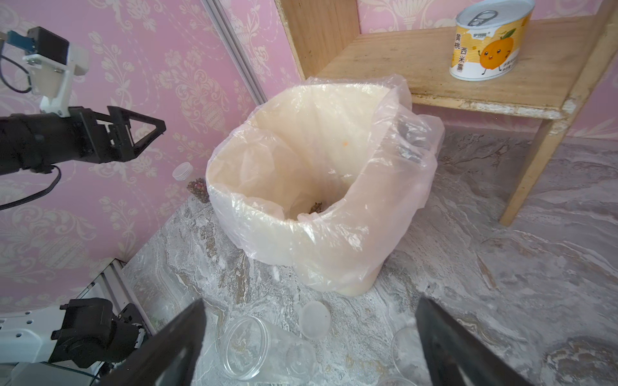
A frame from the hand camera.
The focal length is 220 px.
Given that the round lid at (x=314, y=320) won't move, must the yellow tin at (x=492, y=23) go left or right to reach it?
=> Left.
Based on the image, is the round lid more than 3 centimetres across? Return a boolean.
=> True
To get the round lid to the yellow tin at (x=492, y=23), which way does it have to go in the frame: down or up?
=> Up.
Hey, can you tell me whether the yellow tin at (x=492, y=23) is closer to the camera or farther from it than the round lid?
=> Closer.
